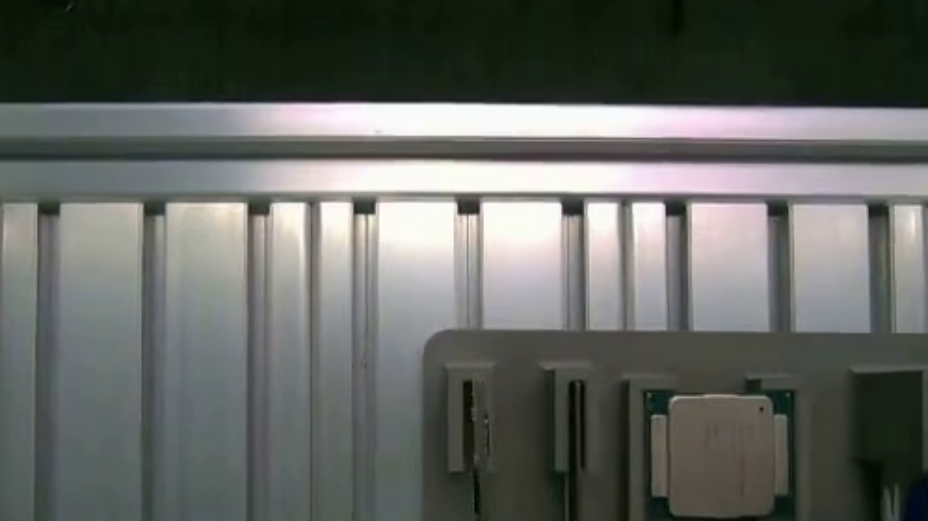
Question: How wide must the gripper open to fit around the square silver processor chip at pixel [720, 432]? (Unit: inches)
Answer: 1.5 inches.

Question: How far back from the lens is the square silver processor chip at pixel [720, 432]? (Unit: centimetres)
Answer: 25.8 centimetres.

